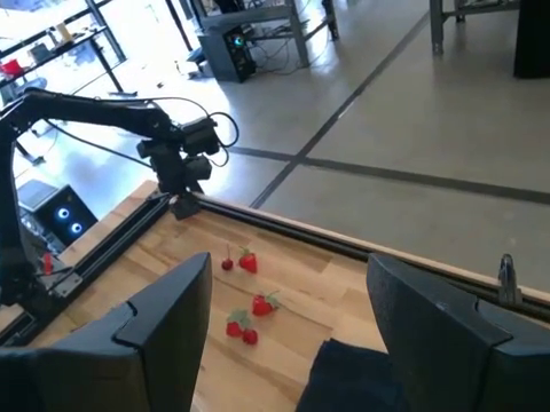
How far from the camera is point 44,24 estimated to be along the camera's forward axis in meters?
4.185

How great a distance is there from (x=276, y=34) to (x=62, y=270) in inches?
128.96

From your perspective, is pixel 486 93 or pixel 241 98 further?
pixel 241 98

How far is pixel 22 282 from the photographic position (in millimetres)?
682

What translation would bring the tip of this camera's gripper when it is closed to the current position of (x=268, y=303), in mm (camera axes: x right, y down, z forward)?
(-18, 139, 492)

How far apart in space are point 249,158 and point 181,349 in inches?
103.57

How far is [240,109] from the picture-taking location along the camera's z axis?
3312 millimetres

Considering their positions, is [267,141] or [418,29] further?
[418,29]

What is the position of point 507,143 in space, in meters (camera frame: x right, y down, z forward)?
(1.226, -0.330, 1.996)

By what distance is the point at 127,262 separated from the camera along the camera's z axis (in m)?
0.815

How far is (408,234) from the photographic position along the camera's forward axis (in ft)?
5.775

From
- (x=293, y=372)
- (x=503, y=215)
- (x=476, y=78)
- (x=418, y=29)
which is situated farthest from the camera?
(x=418, y=29)

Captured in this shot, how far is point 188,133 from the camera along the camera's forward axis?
2.330ft

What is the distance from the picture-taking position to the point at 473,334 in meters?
0.065

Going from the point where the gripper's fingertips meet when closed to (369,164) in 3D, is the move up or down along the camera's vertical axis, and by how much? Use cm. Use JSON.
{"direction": "up", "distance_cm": 26.4}

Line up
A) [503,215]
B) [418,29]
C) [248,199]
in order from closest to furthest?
[503,215] → [248,199] → [418,29]

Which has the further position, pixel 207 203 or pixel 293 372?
pixel 207 203

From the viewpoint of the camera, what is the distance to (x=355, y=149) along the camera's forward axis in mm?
2362

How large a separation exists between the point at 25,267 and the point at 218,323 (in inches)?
14.97

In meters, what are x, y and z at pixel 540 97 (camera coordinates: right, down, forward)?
(1.535, -0.627, 2.185)

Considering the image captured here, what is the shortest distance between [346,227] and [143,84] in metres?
3.894

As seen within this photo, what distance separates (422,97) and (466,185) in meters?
0.941

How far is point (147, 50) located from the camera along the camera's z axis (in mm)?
5026

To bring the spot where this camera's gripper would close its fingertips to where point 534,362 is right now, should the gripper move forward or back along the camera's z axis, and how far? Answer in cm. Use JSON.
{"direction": "back", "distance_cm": 5.6}

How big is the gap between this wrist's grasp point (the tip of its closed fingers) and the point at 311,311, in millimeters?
498

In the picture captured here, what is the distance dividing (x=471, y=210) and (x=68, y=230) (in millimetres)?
2160

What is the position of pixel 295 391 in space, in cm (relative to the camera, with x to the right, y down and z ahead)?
(2.6, 24.9, 50.0)
